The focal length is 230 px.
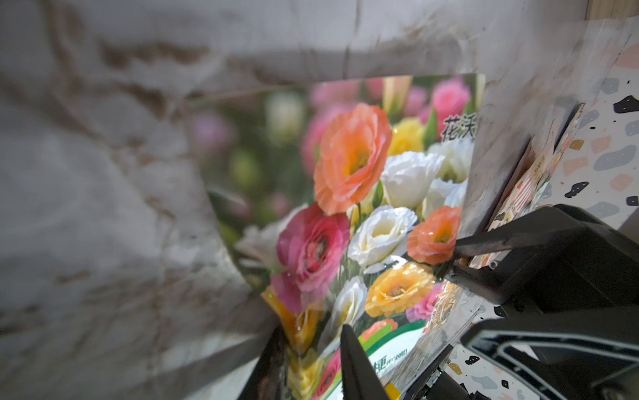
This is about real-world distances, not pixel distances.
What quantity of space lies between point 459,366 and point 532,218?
785 mm

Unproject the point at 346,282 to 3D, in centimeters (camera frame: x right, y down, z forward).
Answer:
(1.0, 3.0, 8.6)

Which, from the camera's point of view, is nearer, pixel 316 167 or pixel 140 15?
pixel 140 15

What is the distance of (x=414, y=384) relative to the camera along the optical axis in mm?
392

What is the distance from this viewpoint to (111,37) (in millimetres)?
35

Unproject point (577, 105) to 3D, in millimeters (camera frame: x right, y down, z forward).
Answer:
(389, -133, 357)

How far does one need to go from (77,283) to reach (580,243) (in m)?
0.202

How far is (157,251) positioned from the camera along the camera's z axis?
5.0cm

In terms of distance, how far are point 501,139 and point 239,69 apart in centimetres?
20.5

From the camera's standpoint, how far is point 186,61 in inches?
1.64

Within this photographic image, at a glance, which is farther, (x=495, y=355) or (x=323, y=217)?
(x=495, y=355)

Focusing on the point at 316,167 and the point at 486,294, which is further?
the point at 486,294

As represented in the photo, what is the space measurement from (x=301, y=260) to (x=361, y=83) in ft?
0.159

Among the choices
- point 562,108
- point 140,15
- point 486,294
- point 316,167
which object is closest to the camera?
point 140,15

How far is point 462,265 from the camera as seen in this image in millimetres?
139

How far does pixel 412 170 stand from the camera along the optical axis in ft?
0.272

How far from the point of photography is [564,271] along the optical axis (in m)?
0.127

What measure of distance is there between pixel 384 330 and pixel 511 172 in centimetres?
22.4

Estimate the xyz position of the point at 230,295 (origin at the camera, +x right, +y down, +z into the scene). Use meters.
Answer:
(-0.027, 0.027, 0.067)

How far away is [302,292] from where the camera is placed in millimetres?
70

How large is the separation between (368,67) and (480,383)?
2.983 ft

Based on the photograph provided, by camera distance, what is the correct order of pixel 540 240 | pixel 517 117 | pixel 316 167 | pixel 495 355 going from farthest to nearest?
pixel 517 117, pixel 540 240, pixel 495 355, pixel 316 167

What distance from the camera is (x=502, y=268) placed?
14.1 centimetres
